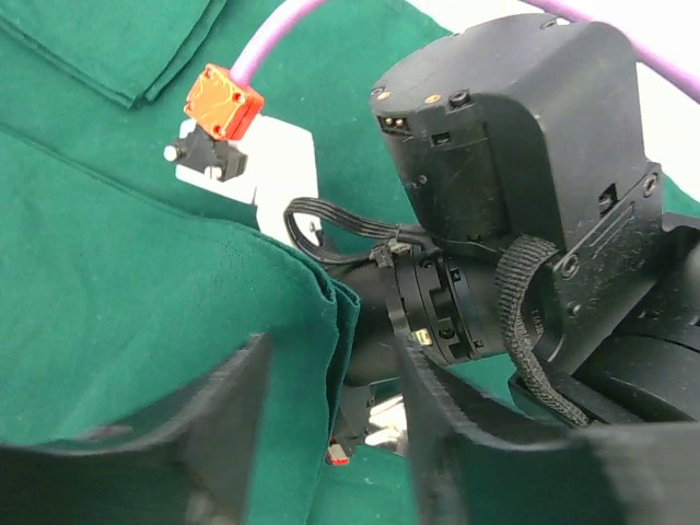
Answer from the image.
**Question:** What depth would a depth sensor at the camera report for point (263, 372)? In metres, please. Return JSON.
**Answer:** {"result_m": 0.116}

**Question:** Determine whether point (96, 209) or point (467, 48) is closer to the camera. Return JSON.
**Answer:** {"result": "point (467, 48)"}

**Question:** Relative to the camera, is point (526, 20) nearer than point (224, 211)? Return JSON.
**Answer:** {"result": true}

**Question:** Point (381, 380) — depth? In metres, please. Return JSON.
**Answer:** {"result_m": 0.184}

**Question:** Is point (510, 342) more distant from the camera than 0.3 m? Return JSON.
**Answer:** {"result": false}

